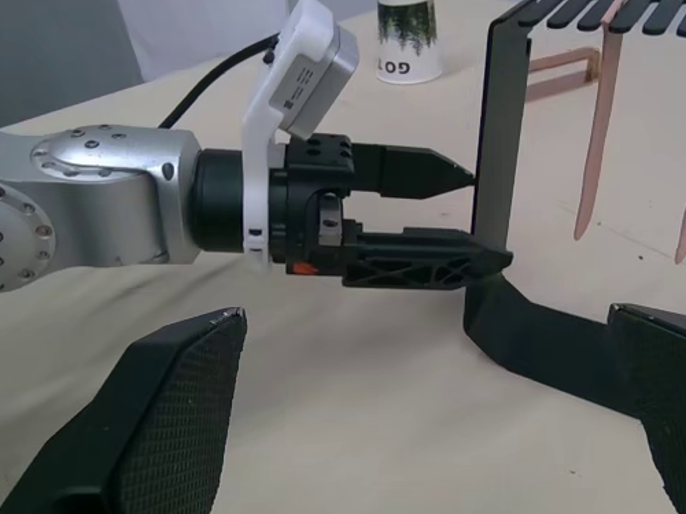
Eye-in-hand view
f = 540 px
### Tell which is farther away: the surface at [264, 267] or the surface at [194, 346].
surface at [264, 267]

### Where along the depth axis is the surface at [168, 162], counting from the camera? (in cm) Just the number.
22.9

### If you measured straight from the surface at [168, 162] to the surface at [17, 210] with a ruler, what would you get? (in cm) Just the number.
5.9

### Can you see whether the surface at [608, 276] or the surface at [17, 210] is farther from the camera?
surface at [608, 276]

### Tell me how far into the scene the surface at [553, 304] sits, measured from the camera. (in cm) Just the number.
30.7

### In this photo, does the surface at [500, 337] lie less than 12 cm from the point the shot was taken from? (Y/N)
N

